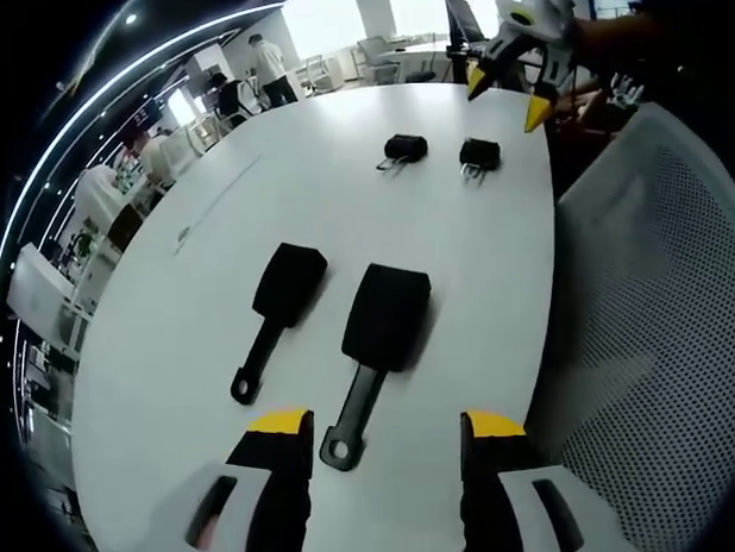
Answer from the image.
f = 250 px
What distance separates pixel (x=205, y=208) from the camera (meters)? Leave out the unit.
0.450
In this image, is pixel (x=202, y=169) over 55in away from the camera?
No.
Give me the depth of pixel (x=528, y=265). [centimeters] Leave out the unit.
20.5
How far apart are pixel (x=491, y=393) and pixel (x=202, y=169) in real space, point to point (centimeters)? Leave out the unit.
91.0
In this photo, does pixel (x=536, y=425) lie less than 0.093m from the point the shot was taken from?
No.
